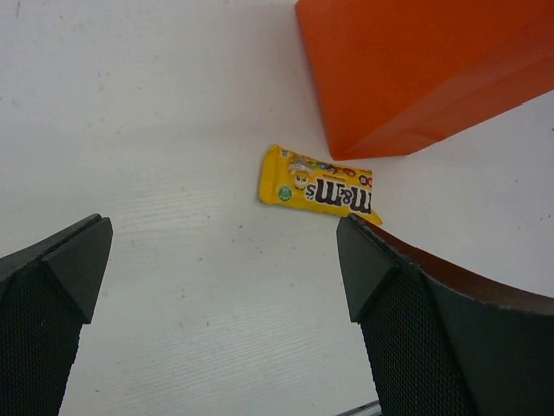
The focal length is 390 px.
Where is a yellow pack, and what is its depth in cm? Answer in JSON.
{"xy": [296, 180], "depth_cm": 39.4}
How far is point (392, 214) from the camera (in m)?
0.447
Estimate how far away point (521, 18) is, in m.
0.235
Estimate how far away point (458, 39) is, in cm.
26.6
